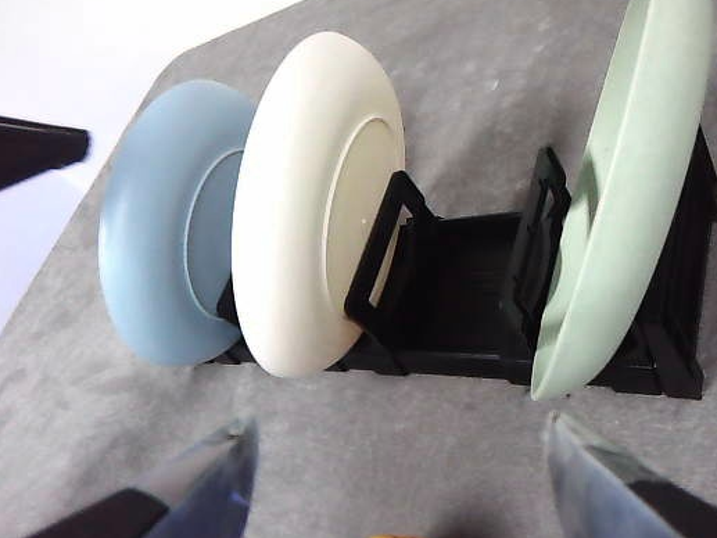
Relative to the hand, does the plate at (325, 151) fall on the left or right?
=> Left.
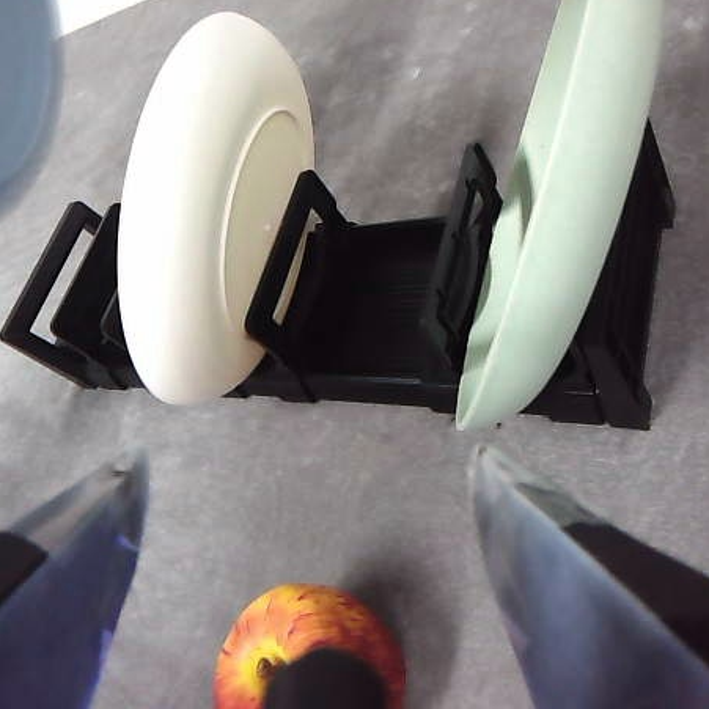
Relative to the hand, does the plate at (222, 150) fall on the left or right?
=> Left.
